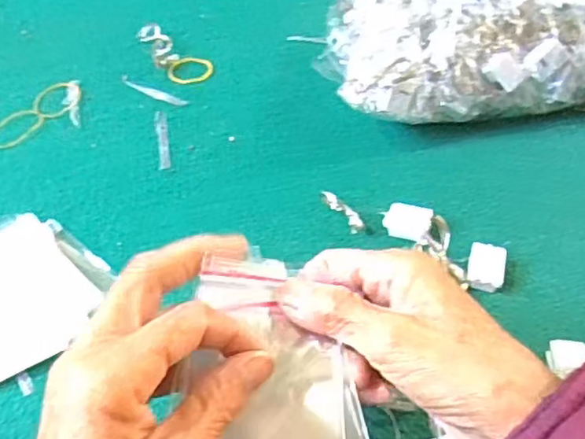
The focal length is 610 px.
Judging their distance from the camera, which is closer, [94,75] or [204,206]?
[204,206]

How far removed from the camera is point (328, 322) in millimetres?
258

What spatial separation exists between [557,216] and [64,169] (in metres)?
0.352

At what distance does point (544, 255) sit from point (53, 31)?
484mm

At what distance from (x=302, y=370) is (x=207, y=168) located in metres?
0.216

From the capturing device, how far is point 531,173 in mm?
425

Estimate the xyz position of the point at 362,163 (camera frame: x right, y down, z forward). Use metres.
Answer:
(0.051, -0.041, 0.444)

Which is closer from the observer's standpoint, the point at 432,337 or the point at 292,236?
the point at 432,337

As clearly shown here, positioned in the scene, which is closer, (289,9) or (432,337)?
(432,337)

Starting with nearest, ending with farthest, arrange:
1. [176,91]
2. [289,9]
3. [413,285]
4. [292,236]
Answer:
1. [413,285]
2. [292,236]
3. [176,91]
4. [289,9]

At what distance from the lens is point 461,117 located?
444 millimetres

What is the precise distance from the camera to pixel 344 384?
272mm

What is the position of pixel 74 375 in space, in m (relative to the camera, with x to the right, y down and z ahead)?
(-0.074, 0.053, 0.207)

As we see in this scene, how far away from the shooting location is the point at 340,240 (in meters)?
0.397

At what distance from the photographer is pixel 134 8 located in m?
0.607

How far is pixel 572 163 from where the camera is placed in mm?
428

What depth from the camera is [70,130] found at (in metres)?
0.486

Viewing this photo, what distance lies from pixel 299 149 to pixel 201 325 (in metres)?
0.250

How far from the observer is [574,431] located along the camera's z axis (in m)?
0.208

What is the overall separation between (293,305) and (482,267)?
14.6cm

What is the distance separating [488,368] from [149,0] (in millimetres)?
526

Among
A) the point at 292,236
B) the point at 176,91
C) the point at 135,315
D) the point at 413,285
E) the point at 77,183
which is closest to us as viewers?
the point at 135,315

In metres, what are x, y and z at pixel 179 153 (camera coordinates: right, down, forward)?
(-0.086, -0.050, 0.462)
